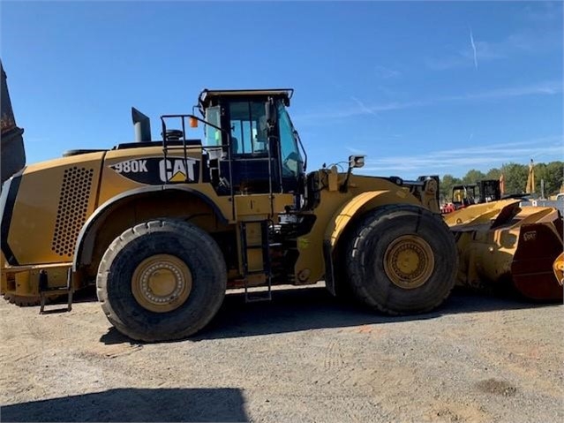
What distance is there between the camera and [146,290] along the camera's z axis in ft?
18.0

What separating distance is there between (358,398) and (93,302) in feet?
18.9

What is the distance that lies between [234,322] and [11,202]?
2.95 metres

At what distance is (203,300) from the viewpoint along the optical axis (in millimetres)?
5562

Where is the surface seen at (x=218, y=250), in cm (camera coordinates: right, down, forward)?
(-72, 44, 571)

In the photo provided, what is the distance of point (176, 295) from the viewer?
552 cm

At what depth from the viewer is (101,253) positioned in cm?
623

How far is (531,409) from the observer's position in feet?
11.4

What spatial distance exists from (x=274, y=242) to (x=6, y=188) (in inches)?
129

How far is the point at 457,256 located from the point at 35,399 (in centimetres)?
494

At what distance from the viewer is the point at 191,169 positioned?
244 inches

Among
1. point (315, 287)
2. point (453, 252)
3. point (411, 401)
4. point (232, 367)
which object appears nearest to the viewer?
point (411, 401)

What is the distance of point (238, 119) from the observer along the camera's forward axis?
21.6 feet

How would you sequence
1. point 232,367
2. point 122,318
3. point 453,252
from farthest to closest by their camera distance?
point 453,252 > point 122,318 > point 232,367

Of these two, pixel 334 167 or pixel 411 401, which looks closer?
pixel 411 401

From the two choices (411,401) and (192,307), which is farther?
(192,307)

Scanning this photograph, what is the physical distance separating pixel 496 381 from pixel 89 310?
5750 millimetres

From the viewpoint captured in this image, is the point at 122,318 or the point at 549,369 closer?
the point at 549,369

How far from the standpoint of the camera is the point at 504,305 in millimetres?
6445

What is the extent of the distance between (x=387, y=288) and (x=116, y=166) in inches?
141

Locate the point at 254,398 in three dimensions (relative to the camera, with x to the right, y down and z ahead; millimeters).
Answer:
(-205, 1405, 3811)

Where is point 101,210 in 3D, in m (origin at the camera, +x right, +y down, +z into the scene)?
(-2.00, -0.01, 5.62)

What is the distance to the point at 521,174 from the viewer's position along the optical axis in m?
79.2
